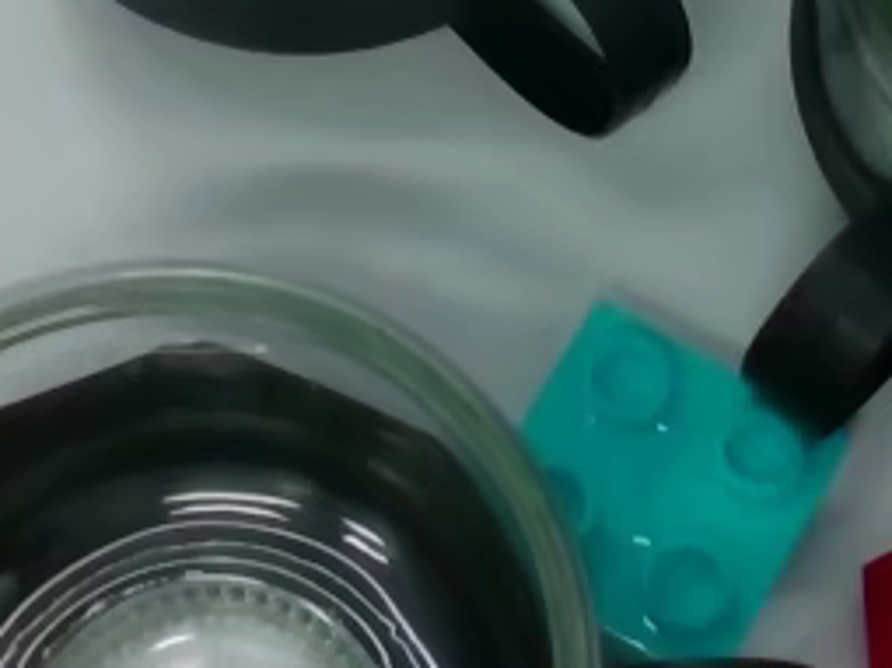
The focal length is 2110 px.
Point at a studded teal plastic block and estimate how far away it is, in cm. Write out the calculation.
Pixel: (687, 491)
Opposite edges: (524, 422), (781, 565)
Span in pixels = √((781 − 524)² + (565 − 422)²) = 294 px
Real span ≈ 3.1 cm
Depth = focal length × real span / span in pixels = 2110 × 3.1 / 294 = 22.2 cm
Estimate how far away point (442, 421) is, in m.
0.197
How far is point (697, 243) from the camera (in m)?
0.244
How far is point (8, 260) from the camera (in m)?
0.239
